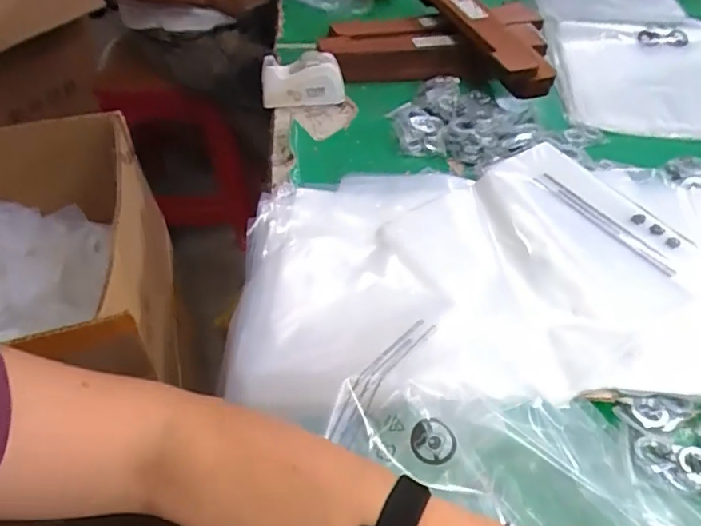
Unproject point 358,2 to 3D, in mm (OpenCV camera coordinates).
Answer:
(16, -510, 1076)

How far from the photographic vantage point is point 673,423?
0.448 m

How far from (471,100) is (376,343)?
49.5 centimetres

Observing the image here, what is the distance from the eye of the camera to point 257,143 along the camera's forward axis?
52.09 inches

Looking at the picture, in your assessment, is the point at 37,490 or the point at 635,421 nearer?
the point at 37,490

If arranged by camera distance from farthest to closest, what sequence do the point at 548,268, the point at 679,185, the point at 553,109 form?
the point at 553,109
the point at 679,185
the point at 548,268

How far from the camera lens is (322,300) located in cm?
52.2

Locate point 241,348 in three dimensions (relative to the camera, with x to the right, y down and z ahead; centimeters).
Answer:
(-9.8, 7.7, 49.5)

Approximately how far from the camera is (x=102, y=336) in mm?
514

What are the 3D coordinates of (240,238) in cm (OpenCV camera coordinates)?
(-28.9, -6.5, 145.3)

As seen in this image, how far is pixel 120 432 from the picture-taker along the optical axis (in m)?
0.303

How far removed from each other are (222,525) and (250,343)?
194mm

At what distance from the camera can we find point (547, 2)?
3.603 feet

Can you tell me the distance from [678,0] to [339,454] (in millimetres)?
1350

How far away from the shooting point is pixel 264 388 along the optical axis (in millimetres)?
472

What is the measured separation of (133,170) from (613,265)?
0.574 meters

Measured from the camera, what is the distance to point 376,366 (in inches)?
17.15

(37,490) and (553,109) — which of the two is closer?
(37,490)

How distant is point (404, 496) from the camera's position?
33.2cm

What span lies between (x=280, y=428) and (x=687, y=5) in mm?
1371

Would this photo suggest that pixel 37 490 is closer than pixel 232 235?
Yes

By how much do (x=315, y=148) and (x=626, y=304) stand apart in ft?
1.353

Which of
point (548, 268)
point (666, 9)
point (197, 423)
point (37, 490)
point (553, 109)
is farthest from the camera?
point (666, 9)
